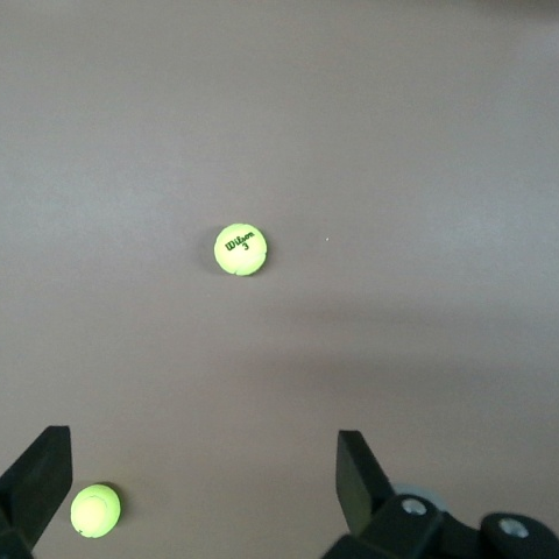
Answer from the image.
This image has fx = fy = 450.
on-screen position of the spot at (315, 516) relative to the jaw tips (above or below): below
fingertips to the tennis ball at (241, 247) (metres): 0.02 right; 0.07 up; 0.42 forward
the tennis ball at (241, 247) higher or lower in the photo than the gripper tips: higher
